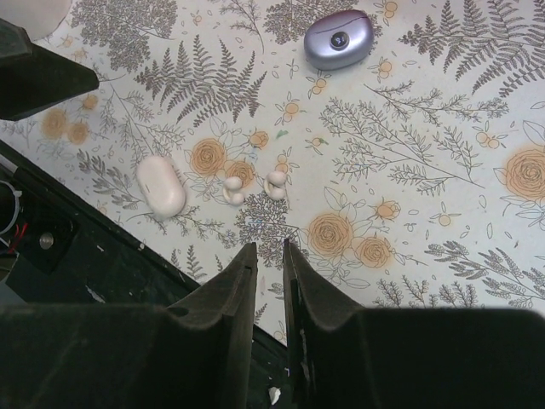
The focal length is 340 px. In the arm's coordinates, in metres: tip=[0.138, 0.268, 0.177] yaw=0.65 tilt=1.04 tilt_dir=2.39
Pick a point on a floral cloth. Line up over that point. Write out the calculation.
Floral cloth: pixel (407, 149)
Going straight down, the gripper lands at: (322, 253)
Gap right in the picture ≈ 0.078 m
Gap up in the picture ≈ 0.091 m
Picture right, in the arm's axes = (cos(yaw), sin(yaw)) = (cos(0.65), sin(0.65)) = (0.796, 0.605)
Picture up, in the arm's axes = (-sin(yaw), cos(yaw)) = (-0.605, 0.796)
Move = gap right × picture right + gap up × picture up = 0.078 × (0.796, 0.605) + 0.091 × (-0.605, 0.796) = (0.007, 0.120) m
Goal = tip + move = (0.138, 0.268) + (0.007, 0.120) = (0.145, 0.388) m
Length of the move = √(0.007² + 0.120²) = 0.120 m
Lined up before moving (within 0.02 m)? 0.120 ≥ 0.02, so no
